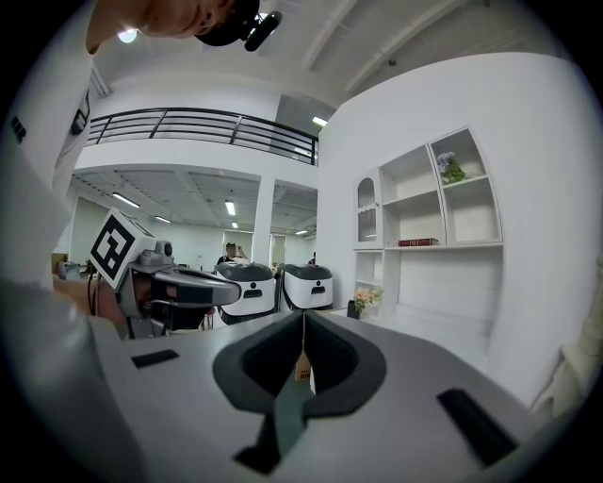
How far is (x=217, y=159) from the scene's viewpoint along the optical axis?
183.1cm

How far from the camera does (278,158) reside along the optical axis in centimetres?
222.8

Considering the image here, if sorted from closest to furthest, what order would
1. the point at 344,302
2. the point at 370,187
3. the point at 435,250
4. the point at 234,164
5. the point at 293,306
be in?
the point at 435,250 → the point at 370,187 → the point at 293,306 → the point at 344,302 → the point at 234,164

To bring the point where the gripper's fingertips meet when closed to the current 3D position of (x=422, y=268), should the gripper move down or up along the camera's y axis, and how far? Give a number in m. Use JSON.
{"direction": "down", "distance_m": 0.151}

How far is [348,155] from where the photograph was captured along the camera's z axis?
170.7 cm

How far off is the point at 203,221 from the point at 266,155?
480.2 cm

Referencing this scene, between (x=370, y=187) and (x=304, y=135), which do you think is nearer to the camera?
(x=370, y=187)

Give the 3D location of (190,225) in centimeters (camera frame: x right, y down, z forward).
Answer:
(-508.3, -64.5, 541.8)

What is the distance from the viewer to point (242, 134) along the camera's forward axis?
2.176 metres

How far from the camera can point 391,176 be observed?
3.472ft

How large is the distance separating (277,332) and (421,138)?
1491mm

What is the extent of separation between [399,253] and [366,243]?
285 millimetres

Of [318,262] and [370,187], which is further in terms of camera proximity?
[318,262]

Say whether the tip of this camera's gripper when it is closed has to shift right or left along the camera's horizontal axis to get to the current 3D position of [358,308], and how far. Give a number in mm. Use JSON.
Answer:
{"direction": "right", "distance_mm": 364}

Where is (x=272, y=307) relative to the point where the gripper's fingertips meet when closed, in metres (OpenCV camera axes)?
(-0.297, 0.600, 1.196)

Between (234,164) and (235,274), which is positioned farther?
(234,164)

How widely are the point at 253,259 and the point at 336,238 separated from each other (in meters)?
1.204

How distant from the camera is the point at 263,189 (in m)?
2.104

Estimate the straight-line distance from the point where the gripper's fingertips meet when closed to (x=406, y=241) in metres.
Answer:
0.973

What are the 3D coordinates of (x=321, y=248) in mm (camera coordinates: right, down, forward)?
(278, 129, 2192)

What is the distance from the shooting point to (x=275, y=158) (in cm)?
220.4

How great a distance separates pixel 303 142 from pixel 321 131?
0.445 metres

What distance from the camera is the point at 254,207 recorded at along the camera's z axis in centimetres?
394.7

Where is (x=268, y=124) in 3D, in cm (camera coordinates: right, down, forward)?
(-70.0, -233.6, 235.8)

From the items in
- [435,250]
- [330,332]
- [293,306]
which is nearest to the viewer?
[330,332]

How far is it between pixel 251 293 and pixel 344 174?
70.21 inches

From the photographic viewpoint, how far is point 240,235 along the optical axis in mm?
5937
